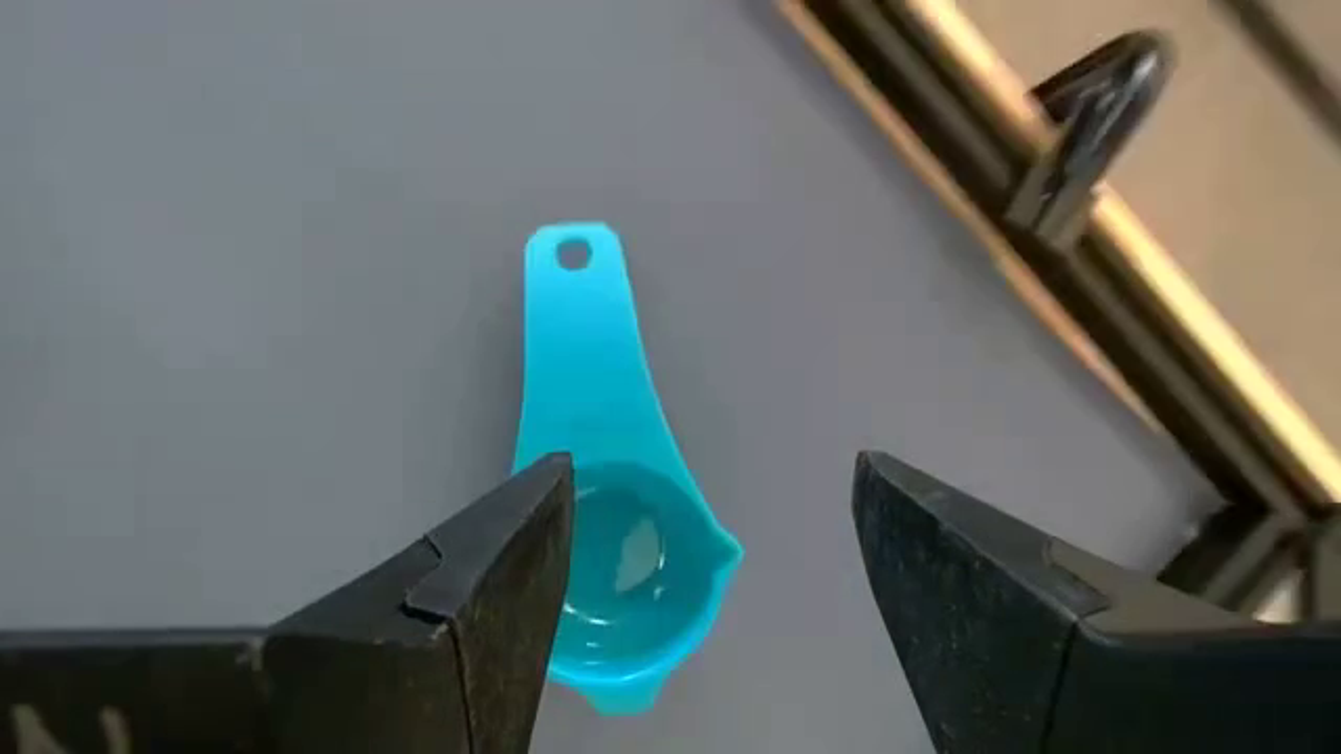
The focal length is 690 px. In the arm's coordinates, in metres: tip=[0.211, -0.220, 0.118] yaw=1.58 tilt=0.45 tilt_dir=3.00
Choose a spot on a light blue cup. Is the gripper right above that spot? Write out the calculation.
Light blue cup: pixel (608, 522)
Where the gripper would land: (680, 470)
Error right in the picture ≈ -0.020 m
Error up in the picture ≈ -0.016 m
Picture right, in the arm's axes = (cos(yaw), sin(yaw)) = (cos(1.58), sin(1.58)) = (-0.009, 1.000)
Picture up, in the arm's axes = (-sin(yaw), cos(yaw)) = (-1.000, -0.009)
Move = error right × picture right + error up × picture up = -0.020 × (-0.009, 1.000) + (-0.016) × (-1.000, -0.009) = (0.016, -0.020) m
Goal = tip + move = (0.211, -0.220) + (0.016, -0.020) = (0.227, -0.240) m
Length of the move = √(0.016² + (-0.020)²) = 0.026 m
Lined up (within 0.02 m)? 0.026 ≥ 0.02, so no
